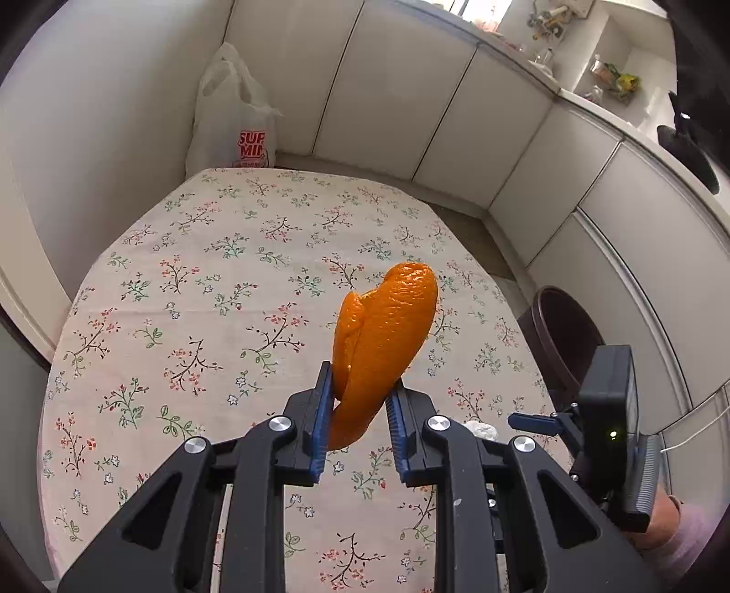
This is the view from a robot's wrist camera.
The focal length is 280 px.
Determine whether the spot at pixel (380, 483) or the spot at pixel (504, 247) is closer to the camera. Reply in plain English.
In the comparison between the spot at pixel (380, 483) and the spot at pixel (504, 247), the closer to the camera is the spot at pixel (380, 483).
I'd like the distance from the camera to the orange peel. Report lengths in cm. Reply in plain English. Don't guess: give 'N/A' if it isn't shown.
The orange peel has a depth from the camera of 9 centimeters.
